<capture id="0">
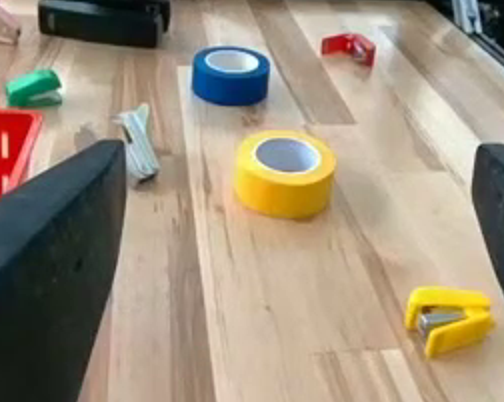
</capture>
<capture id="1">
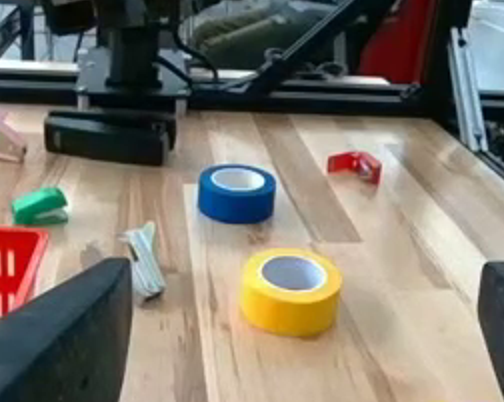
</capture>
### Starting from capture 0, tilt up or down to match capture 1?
up

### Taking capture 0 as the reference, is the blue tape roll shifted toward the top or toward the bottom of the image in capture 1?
toward the bottom

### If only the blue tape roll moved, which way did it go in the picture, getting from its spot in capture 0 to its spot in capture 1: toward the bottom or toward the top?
toward the bottom

